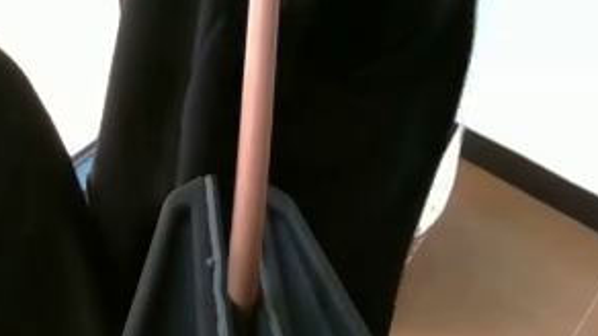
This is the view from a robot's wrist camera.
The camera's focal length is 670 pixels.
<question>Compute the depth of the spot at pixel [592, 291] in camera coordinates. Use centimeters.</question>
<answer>142.0 centimeters.</answer>
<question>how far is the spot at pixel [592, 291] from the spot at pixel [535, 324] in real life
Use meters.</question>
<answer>About 0.150 meters, straight-line.</answer>
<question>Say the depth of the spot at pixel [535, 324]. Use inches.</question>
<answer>Its depth is about 53.5 inches.</answer>
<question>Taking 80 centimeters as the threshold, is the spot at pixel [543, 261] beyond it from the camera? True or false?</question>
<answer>True</answer>
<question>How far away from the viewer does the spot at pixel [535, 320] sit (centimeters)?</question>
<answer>136.5 centimeters or so.</answer>
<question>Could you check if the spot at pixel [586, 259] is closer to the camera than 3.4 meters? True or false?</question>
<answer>True</answer>
